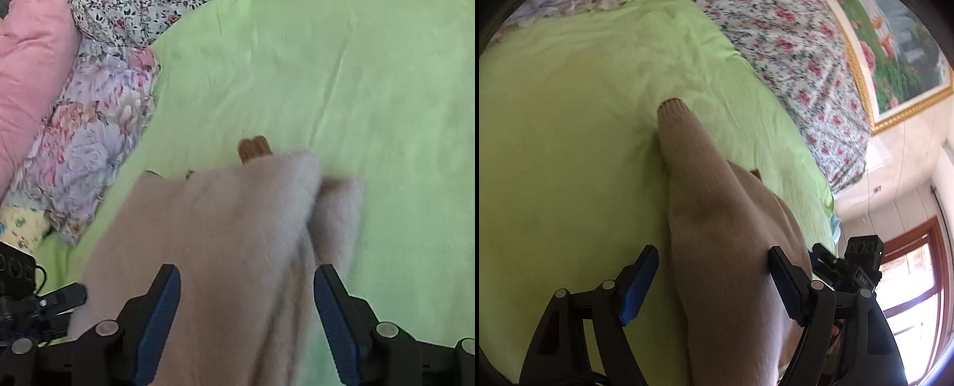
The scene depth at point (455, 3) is 0.185 meters.
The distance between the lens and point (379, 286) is 0.149 meters.
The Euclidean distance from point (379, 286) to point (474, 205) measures 0.072 meters.
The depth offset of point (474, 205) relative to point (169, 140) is -0.339 meters.
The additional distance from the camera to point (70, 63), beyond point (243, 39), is 0.195 meters.
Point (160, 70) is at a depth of 0.575 meters.
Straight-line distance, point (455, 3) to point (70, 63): 0.760 meters.
